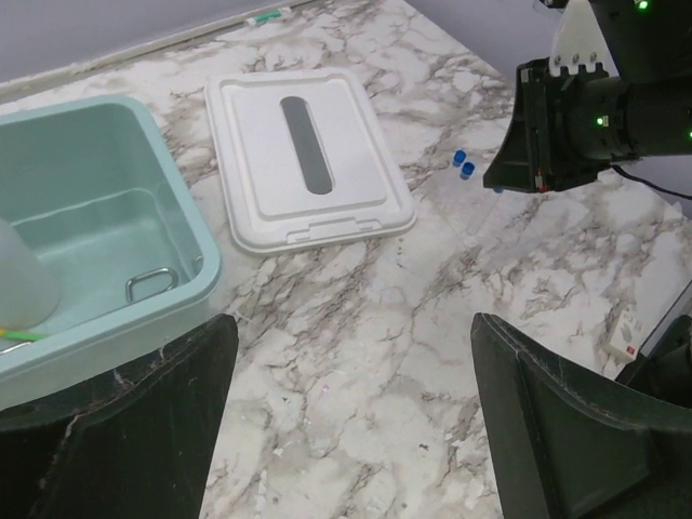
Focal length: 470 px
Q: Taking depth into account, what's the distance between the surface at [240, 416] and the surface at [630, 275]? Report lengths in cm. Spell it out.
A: forty-nine centimetres
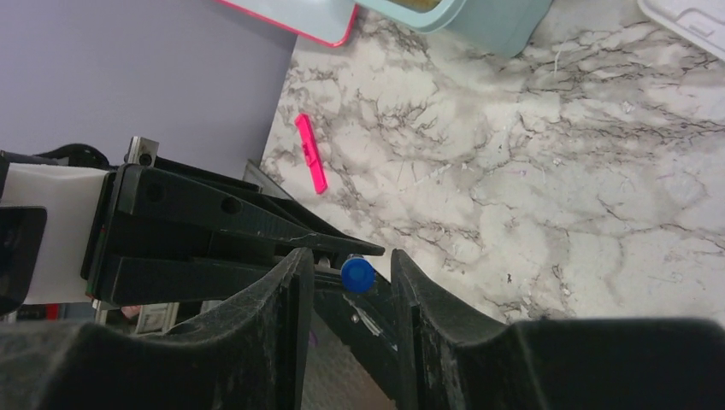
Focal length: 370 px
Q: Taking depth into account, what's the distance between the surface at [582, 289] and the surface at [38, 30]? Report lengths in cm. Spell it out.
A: eighty-one centimetres
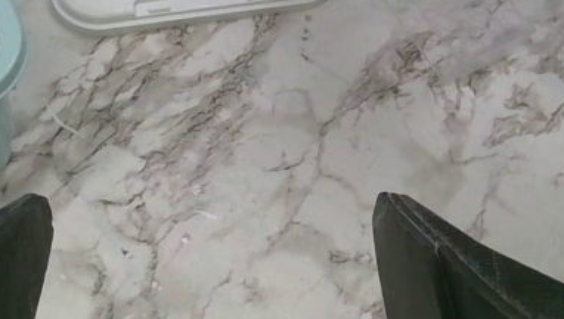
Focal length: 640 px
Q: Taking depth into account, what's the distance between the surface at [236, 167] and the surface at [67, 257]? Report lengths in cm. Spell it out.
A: twelve centimetres
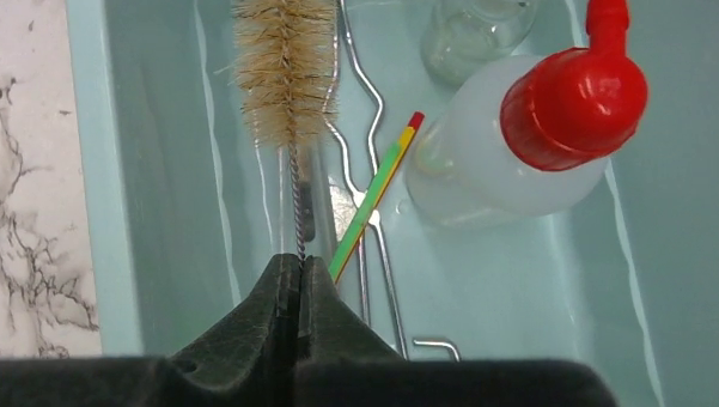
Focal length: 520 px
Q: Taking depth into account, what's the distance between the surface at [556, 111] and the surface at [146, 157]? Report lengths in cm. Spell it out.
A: twelve centimetres
